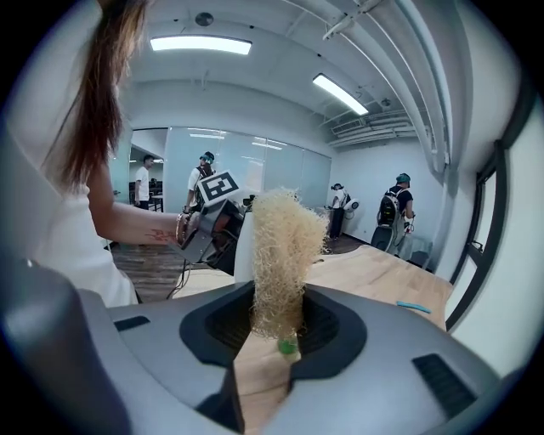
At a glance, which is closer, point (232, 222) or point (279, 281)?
point (279, 281)

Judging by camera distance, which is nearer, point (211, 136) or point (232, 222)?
point (232, 222)

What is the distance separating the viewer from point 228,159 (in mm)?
2658

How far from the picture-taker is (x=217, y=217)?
0.551ft

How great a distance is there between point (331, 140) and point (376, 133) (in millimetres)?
1464

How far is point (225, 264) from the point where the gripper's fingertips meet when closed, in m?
0.116

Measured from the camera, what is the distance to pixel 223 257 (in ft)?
0.637

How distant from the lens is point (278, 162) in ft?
10.124

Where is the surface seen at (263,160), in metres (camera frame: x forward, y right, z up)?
(2.938, -0.236, 1.430)

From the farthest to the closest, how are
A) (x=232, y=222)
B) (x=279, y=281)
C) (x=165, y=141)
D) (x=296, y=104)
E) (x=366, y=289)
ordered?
1. (x=296, y=104)
2. (x=165, y=141)
3. (x=366, y=289)
4. (x=232, y=222)
5. (x=279, y=281)

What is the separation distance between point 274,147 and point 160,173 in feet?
9.223

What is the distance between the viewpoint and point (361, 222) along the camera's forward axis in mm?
3030

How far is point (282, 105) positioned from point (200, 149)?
2.238m

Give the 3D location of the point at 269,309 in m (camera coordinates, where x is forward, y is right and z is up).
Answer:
(0.088, -0.003, -0.071)

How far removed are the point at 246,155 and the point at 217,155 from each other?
26.57 inches

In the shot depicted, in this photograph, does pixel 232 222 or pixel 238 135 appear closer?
pixel 232 222

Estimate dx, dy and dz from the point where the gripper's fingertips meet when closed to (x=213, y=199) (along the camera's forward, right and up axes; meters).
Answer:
(0.075, -0.083, 0.083)

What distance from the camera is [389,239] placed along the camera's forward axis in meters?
1.409

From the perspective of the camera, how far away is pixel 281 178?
3.225m

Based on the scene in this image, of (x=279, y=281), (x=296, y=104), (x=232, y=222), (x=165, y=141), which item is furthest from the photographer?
(x=296, y=104)

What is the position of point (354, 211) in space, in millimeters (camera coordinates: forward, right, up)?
(3204, 2242, 200)

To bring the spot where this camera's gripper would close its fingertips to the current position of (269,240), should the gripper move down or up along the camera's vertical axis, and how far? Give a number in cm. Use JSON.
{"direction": "up", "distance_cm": 3.7}

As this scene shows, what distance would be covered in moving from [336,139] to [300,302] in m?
4.477

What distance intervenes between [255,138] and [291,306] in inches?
130.29

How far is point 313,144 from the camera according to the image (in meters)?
3.232

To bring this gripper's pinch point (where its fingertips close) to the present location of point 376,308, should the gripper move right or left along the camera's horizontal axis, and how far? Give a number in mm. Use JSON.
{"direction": "right", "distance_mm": 62}

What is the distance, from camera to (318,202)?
12.562ft
